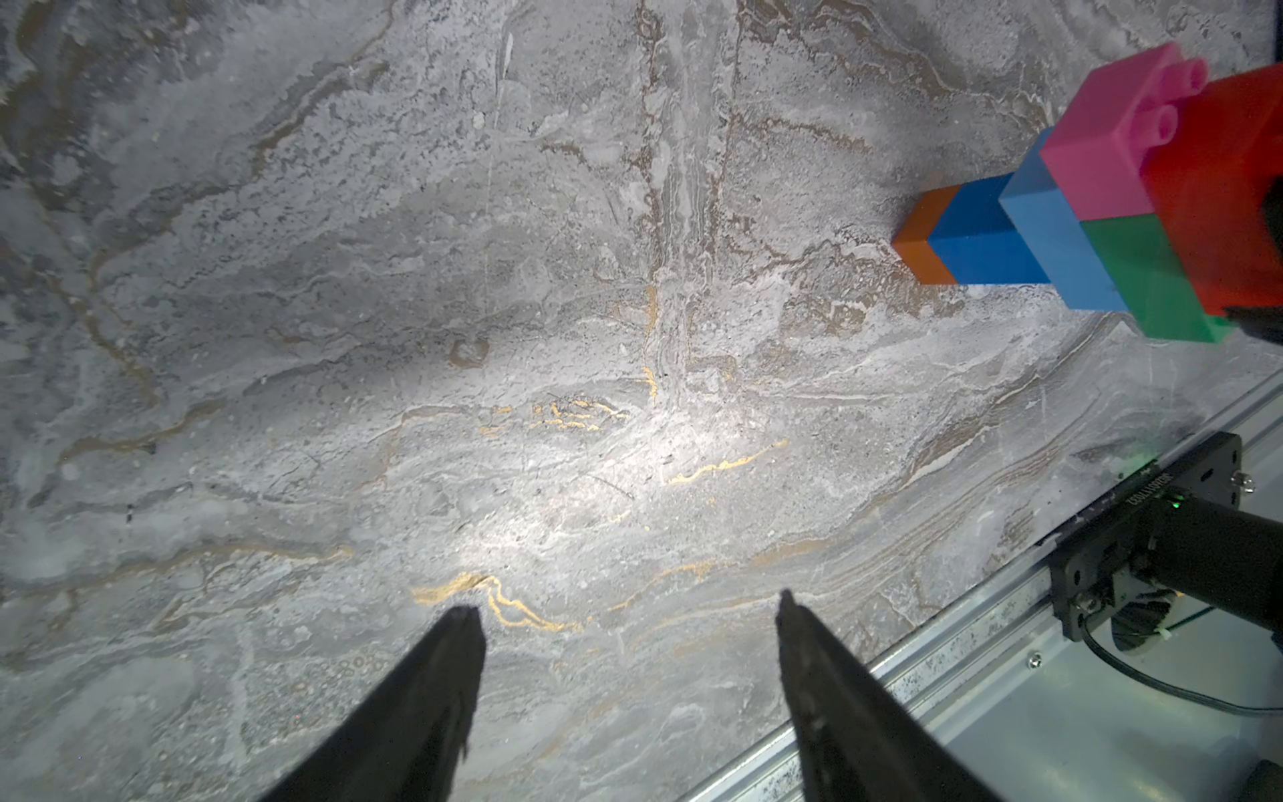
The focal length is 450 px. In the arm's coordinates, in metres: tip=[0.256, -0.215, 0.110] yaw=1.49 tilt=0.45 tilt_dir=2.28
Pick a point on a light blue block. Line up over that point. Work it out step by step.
Light blue block: at (1036, 204)
Spot straight below the gripper: (556, 471)
Offset right in the image ≈ 0.155 m
Offset up in the image ≈ 0.096 m
Image right, in the arm's axes = (cos(yaw), sin(yaw)) = (cos(1.49), sin(1.49)) = (0.081, 0.997)
Image up, in the arm's axes = (-sin(yaw), cos(yaw)) = (-0.997, 0.081)
Move = offset right × image right + offset up × image up = 0.155 × (0.081, 0.997) + 0.096 × (-0.997, 0.081) = (-0.083, 0.162) m
New position = tip + move = (0.256, -0.215) + (-0.083, 0.162) = (0.173, -0.053) m
Length of the move = √((-0.083)² + 0.162²) = 0.182 m
Lined up to begin with (within 0.02 m)? 0.182 ≥ 0.02, so no
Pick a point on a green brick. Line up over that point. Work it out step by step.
Green brick: at (1129, 240)
Spot straight below the gripper: (556, 471)
Offset right in the image ≈ 0.167 m
Offset up in the image ≈ 0.082 m
Image right, in the arm's axes = (cos(yaw), sin(yaw)) = (cos(1.49), sin(1.49)) = (0.081, 0.997)
Image up, in the arm's axes = (-sin(yaw), cos(yaw)) = (-0.997, 0.081)
Move = offset right × image right + offset up × image up = 0.167 × (0.081, 0.997) + 0.082 × (-0.997, 0.081) = (-0.068, 0.173) m
New position = tip + move = (0.256, -0.215) + (-0.068, 0.173) = (0.188, -0.042) m
Length of the move = √((-0.068)² + 0.173²) = 0.186 m
Lined up to begin with (within 0.02 m)? 0.186 ≥ 0.02, so no
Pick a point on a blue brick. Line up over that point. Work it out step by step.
Blue brick: at (977, 243)
Spot straight below the gripper: (556, 471)
Offset right in the image ≈ 0.172 m
Offset up in the image ≈ 0.087 m
Image right, in the arm's axes = (cos(yaw), sin(yaw)) = (cos(1.49), sin(1.49)) = (0.081, 0.997)
Image up, in the arm's axes = (-sin(yaw), cos(yaw)) = (-0.997, 0.081)
Move = offset right × image right + offset up × image up = 0.172 × (0.081, 0.997) + 0.087 × (-0.997, 0.081) = (-0.073, 0.179) m
New position = tip + move = (0.256, -0.215) + (-0.073, 0.179) = (0.183, -0.036) m
Length of the move = √((-0.073)² + 0.179²) = 0.193 m
Lined up to begin with (within 0.02 m)? 0.193 ≥ 0.02, so no
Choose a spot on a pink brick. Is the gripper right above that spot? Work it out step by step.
Pink brick: at (1120, 115)
Spot straight below the gripper: (556, 471)
Offset right in the image ≈ 0.143 m
Offset up in the image ≈ 0.112 m
Image right, in the arm's axes = (cos(yaw), sin(yaw)) = (cos(1.49), sin(1.49)) = (0.081, 0.997)
Image up, in the arm's axes = (-sin(yaw), cos(yaw)) = (-0.997, 0.081)
Move = offset right × image right + offset up × image up = 0.143 × (0.081, 0.997) + 0.112 × (-0.997, 0.081) = (-0.100, 0.152) m
New position = tip + move = (0.256, -0.215) + (-0.100, 0.152) = (0.156, -0.063) m
Length of the move = √((-0.100)² + 0.152²) = 0.182 m
Lined up (within 0.02 m)? 0.182 ≥ 0.02, so no
